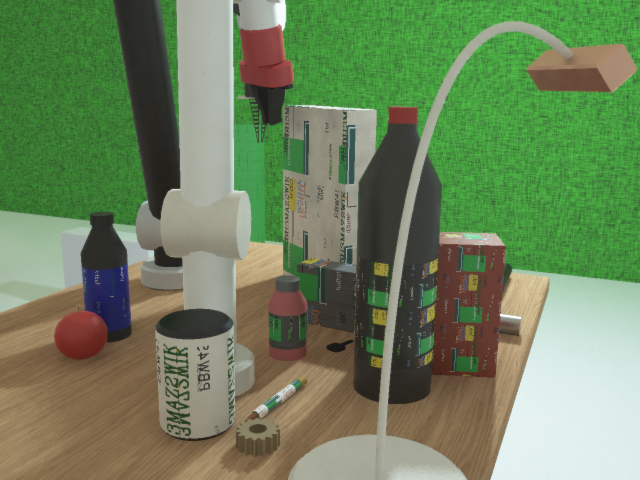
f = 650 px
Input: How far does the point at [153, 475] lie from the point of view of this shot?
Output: Approximately 0.57 m.
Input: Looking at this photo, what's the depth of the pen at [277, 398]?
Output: Somewhere near 0.69 m.
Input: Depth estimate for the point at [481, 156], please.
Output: It's roughly 3.68 m from the lens.
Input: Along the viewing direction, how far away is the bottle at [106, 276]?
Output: The bottle at [106, 276] sits about 0.84 m away.
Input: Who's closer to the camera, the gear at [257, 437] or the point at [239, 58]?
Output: Should be the gear at [257, 437].
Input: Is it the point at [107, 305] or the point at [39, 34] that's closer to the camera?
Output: The point at [107, 305] is in front.
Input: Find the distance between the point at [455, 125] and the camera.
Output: Estimated at 3.70 m.
